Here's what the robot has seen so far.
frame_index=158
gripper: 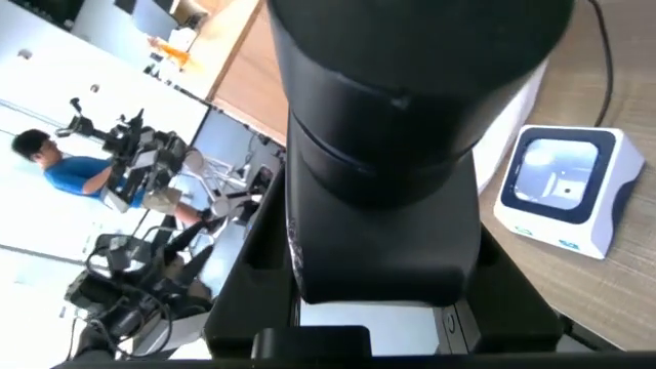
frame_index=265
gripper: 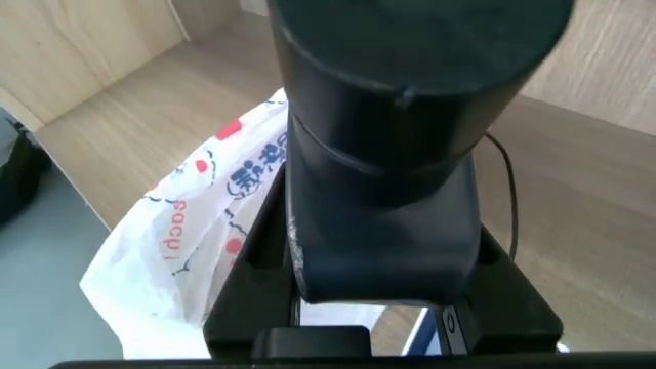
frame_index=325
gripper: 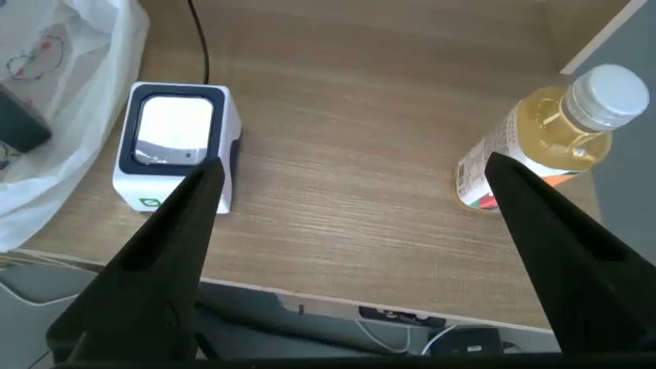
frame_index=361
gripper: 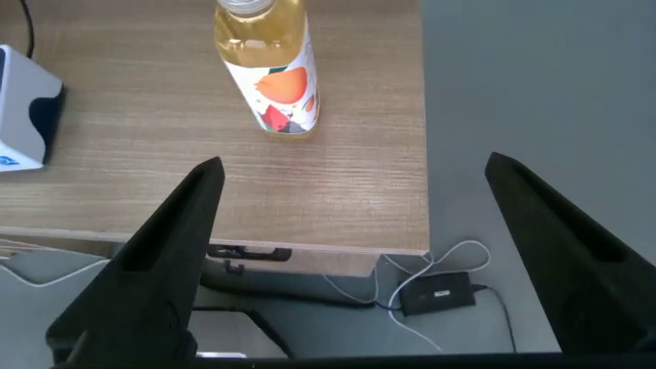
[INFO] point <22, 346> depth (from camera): 984mm.
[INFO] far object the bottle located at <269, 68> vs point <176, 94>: Point <176, 94>.
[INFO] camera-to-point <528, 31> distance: 1230mm.
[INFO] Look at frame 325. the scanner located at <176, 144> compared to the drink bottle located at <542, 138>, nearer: The drink bottle.
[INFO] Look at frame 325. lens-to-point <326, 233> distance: 339mm.
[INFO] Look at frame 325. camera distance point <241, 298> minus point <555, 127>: 740mm.
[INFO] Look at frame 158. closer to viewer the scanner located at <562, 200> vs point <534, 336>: Point <534, 336>.
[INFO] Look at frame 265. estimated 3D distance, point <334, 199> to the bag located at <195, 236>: 298mm.
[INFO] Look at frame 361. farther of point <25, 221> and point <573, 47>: Point <573, 47>.
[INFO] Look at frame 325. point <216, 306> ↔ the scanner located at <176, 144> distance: 788mm.
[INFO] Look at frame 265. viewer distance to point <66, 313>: 1114mm.
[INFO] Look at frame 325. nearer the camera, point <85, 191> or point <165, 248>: Point <165, 248>.
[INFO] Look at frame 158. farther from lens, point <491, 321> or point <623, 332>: Point <623, 332>.
